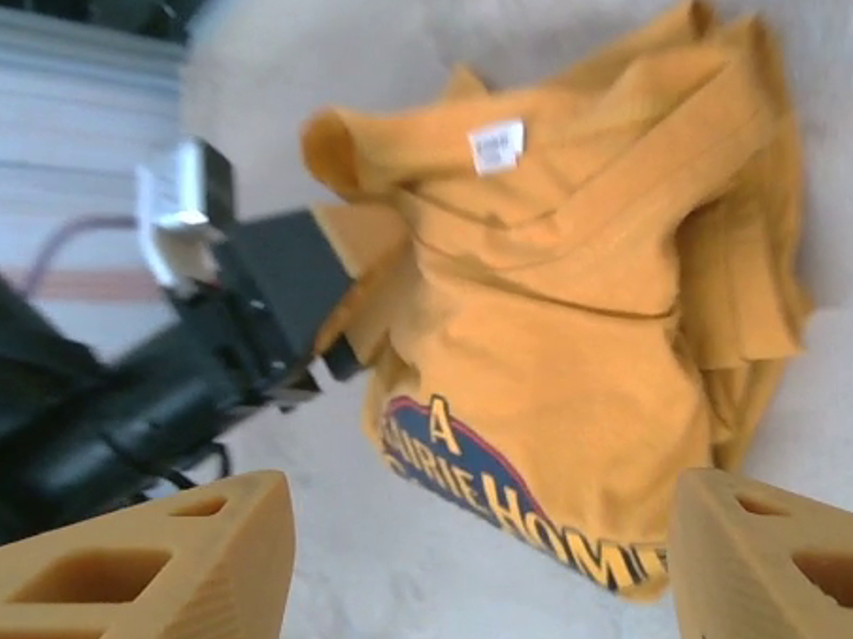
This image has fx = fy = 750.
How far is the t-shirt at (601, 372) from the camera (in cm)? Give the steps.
Actual span ≈ 17.2 cm
Opposite edges: (537, 85), (652, 596)
Span in pixels = √((652 - 537)² + (596 - 85)²) = 524 px
Distance from the camera = focal length · actual span / span in pixels = 750 · 17.2 / 524 = 24.6 cm
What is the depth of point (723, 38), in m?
0.232
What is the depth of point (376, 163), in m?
0.334
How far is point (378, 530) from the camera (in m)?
0.424
